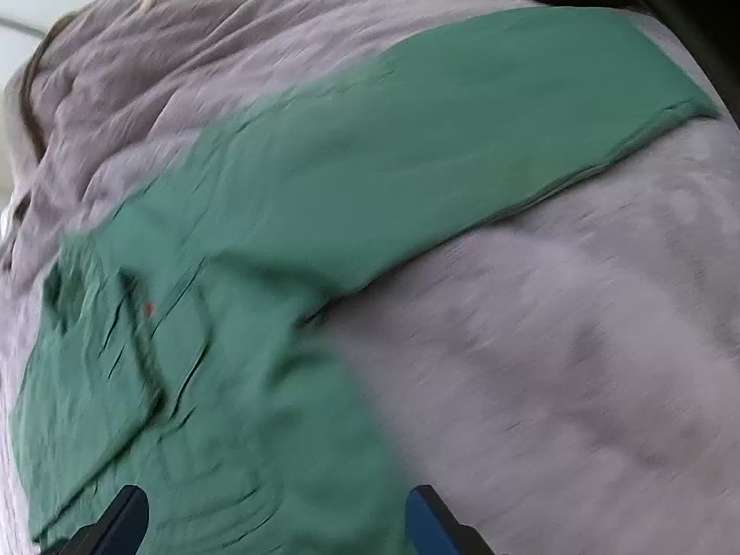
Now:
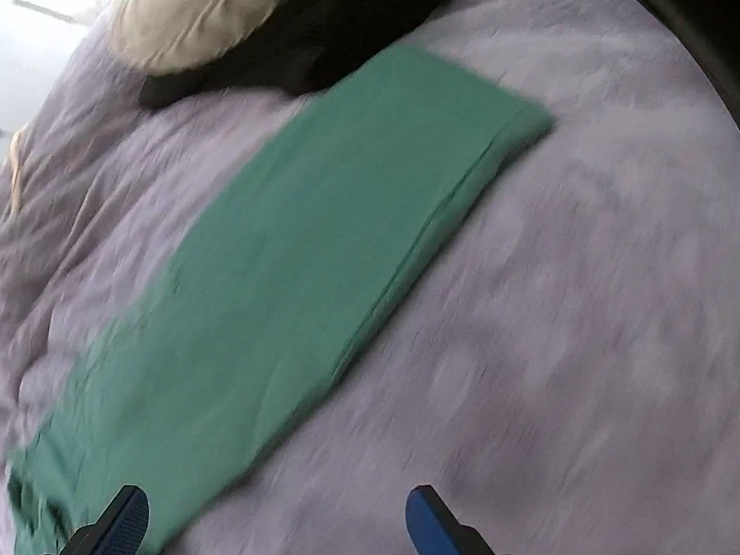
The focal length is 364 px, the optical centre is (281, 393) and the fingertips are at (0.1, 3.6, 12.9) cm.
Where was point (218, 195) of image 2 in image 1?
[450, 24]
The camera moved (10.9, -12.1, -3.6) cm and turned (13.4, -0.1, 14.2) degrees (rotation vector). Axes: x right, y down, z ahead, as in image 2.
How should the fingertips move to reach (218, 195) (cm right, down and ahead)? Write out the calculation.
In image 1: (450, 24)
Lens distortion: too large to triangulate
Depth ≈ 25.6 cm
Right of the camera ≈ -5.0 cm
Down from the camera ≈ -15.7 cm
From the fingertips = (right, down, depth) − fingertips = (-5.0, -15.7, 25.6) − (0.1, 3.6, 12.9) = (-5.1, -19.3, 12.7) cm
Would the fingertips close on that exact spot? no
